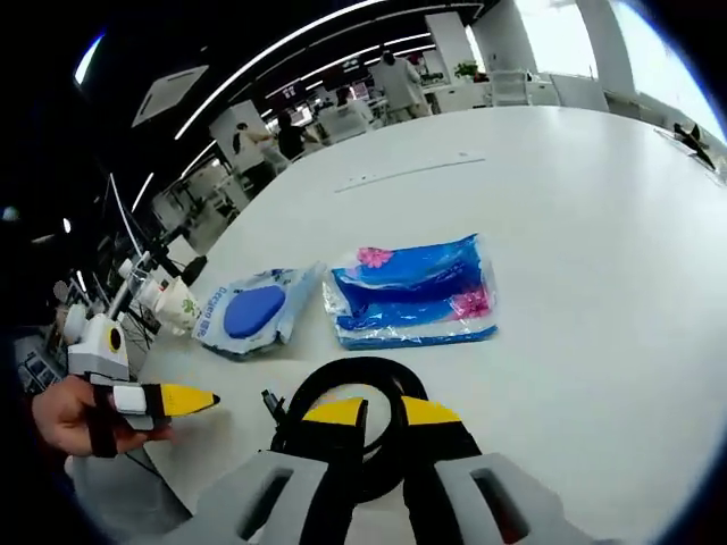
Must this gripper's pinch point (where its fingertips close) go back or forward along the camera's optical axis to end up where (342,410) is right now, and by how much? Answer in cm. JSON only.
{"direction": "back", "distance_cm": 3.9}

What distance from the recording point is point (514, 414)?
0.114m

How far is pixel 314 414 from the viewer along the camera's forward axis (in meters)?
0.082

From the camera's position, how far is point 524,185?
10.27 inches

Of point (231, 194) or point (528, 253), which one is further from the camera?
point (231, 194)

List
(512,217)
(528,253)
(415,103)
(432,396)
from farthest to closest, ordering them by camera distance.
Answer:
(415,103) → (512,217) → (528,253) → (432,396)

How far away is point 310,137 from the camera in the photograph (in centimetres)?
265.9

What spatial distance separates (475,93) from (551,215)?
3.127 metres

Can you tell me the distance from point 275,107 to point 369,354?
3.990m

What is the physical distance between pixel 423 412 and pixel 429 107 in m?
3.197

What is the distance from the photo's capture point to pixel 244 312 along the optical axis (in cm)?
26.8

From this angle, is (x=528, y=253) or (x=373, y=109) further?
(x=373, y=109)

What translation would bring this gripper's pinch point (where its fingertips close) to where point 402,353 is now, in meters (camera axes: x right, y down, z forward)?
(0.009, -0.003, 0.048)

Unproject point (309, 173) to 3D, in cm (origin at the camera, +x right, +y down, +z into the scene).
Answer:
(-21.1, -35.5, 68.5)

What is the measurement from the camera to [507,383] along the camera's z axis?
13.0 cm

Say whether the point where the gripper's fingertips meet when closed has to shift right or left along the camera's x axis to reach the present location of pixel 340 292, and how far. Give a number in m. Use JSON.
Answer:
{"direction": "left", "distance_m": 0.043}

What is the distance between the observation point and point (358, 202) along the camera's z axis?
379mm

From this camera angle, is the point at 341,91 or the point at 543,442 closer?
the point at 543,442

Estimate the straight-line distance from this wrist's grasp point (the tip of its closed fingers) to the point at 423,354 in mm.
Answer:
47

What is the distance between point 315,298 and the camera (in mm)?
255

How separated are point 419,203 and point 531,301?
8.06 inches

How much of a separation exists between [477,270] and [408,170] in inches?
12.17

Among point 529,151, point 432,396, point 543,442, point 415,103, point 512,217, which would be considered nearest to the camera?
point 543,442

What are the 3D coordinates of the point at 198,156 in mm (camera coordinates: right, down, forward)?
(-3448, -2497, 3197)

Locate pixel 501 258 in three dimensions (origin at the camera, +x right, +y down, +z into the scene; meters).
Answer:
(0.115, -0.024, 0.199)

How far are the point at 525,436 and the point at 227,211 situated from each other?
15.078 ft

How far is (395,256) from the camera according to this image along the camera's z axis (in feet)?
0.814
